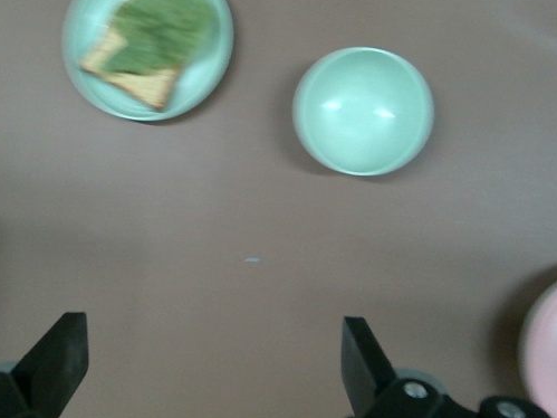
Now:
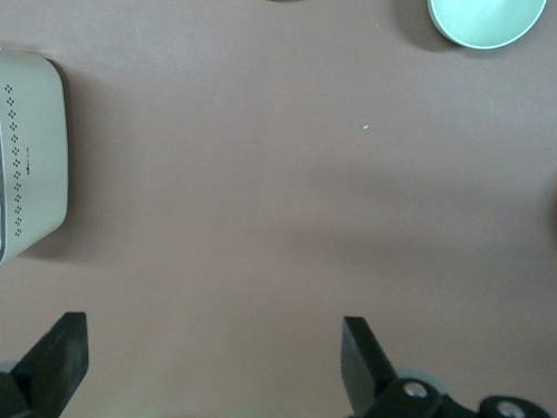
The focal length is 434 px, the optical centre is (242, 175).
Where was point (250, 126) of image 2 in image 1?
[125, 256]
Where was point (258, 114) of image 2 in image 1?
[133, 242]
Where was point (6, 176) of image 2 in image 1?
out of view
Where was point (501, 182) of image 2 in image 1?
[413, 325]
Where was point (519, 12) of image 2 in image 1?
[402, 135]
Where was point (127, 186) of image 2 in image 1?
out of view
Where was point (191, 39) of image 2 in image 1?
[66, 163]
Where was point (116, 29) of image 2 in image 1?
out of view
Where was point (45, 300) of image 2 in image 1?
out of view
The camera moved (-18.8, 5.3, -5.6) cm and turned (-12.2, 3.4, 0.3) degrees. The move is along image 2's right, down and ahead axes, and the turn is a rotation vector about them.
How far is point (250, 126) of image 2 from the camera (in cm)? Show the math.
In image 1: (125, 256)
Lens distortion: small
Without the rotation = (125, 256) rotated by (12.2, -3.4, -0.3) degrees = (99, 164)
Disparity in x = 99 − 250 = -151 px
Pixels from centre = 99 − 242 = -143 px
Depth = (focal length × move right − pixels from centre × move ahead) / disparity = (434 × (-18.8) − (-143) × (-5.6)) / (-151) = (-8159.2 − 800.8) / (-151) = -8960 / (-151) = 59.3 cm
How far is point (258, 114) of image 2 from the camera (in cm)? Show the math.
In image 1: (133, 242)
Lens distortion: small
Without the rotation = (133, 242) rotated by (12.2, -3.4, -0.3) degrees = (106, 150)
Disparity in x = 106 − 258 = -152 px
Pixels from centre = 106 − 242 = -136 px
Depth = (focal length × move right − pixels from centre × move ahead) / disparity = (434 × (-18.8) − (-136) × (-5.6)) / (-152) = (-8159.2 − 761.6) / (-152) = -8920.8 / (-152) = 58.7 cm
